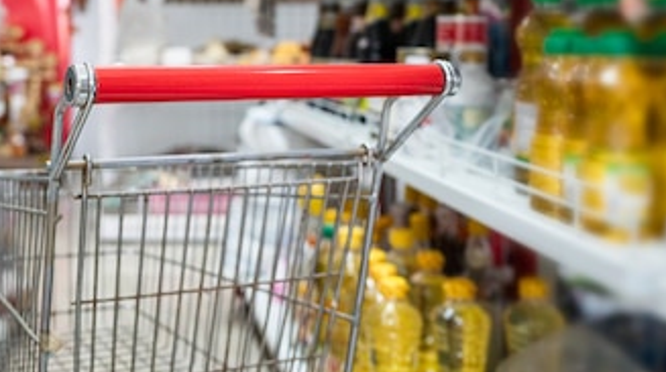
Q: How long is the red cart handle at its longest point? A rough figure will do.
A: 51 centimetres
